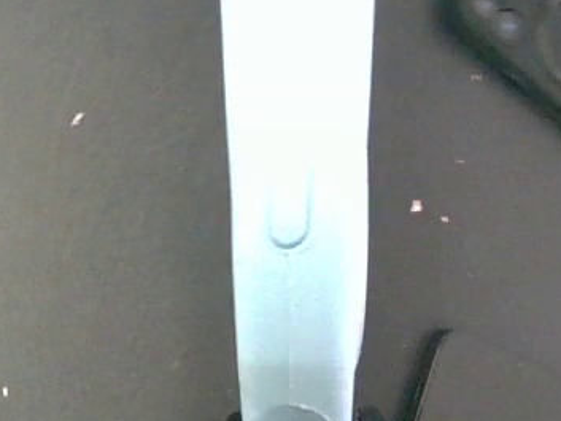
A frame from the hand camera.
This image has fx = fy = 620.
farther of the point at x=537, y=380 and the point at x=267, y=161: The point at x=537, y=380.
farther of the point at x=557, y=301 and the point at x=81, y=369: The point at x=557, y=301.
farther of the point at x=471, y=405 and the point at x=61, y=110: The point at x=471, y=405.
